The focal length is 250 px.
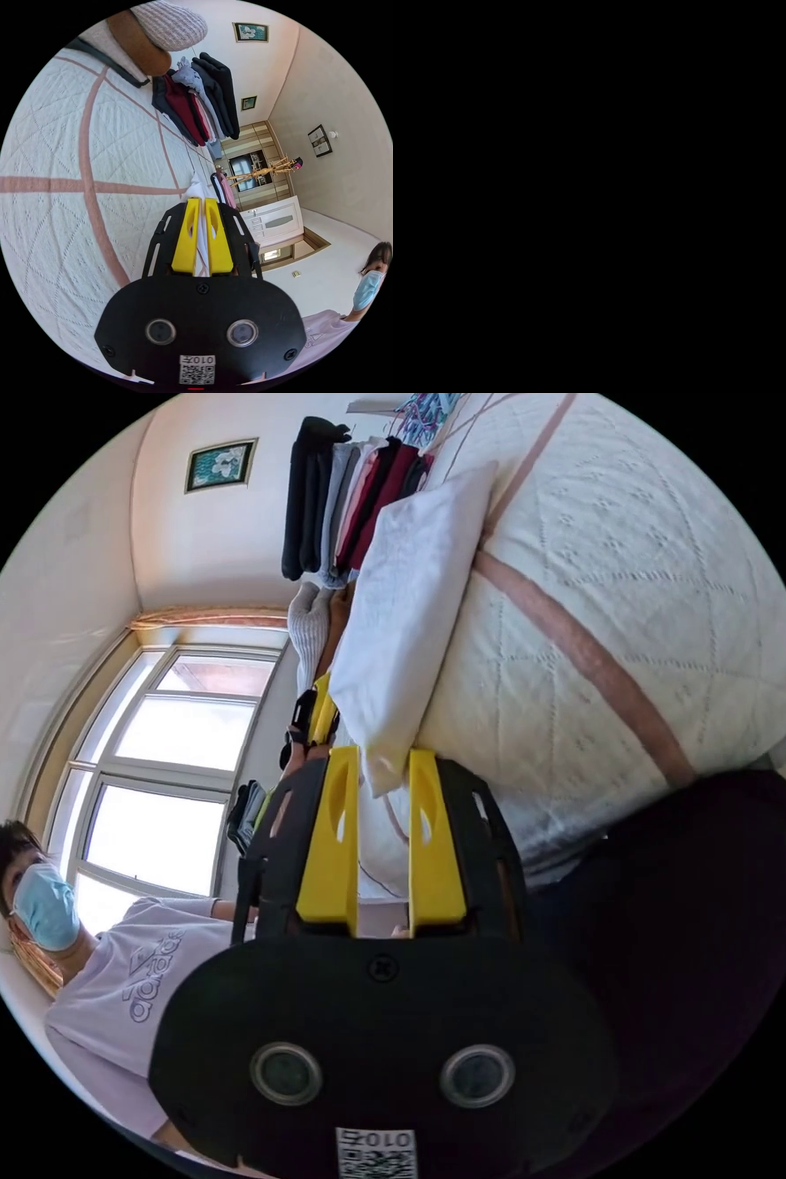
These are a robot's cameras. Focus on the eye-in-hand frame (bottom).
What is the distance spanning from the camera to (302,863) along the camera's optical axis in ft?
0.229

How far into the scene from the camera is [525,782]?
97 millimetres

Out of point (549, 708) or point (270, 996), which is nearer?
point (270, 996)

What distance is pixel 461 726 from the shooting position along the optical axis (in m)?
0.111

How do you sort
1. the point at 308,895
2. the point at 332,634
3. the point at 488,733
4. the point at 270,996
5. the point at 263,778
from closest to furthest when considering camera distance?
the point at 270,996
the point at 308,895
the point at 488,733
the point at 332,634
the point at 263,778

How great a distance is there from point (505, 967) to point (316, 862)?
58 mm

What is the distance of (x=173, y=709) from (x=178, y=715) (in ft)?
0.314

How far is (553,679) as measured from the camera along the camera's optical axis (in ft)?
0.230

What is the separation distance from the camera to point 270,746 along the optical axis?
1171 millimetres

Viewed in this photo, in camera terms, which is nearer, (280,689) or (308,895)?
(308,895)

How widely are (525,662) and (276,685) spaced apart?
156.6 cm

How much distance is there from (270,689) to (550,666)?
5.139 ft

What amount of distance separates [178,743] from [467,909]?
184.3 cm

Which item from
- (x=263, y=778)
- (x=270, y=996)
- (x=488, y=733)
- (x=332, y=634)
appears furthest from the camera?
(x=263, y=778)

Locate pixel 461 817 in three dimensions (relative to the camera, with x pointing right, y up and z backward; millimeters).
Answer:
(24, -11, -84)

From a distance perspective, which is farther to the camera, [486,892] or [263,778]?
[263,778]

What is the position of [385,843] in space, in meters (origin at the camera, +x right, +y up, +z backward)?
(-0.008, -0.054, -0.233)

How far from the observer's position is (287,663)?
1.442 meters

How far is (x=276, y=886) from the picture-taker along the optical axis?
64 mm

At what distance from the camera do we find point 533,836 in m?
0.109

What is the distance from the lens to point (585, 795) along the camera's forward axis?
7.9 cm

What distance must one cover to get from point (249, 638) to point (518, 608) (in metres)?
2.280

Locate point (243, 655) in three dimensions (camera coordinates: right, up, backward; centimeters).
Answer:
(-123.5, 108.3, -168.7)
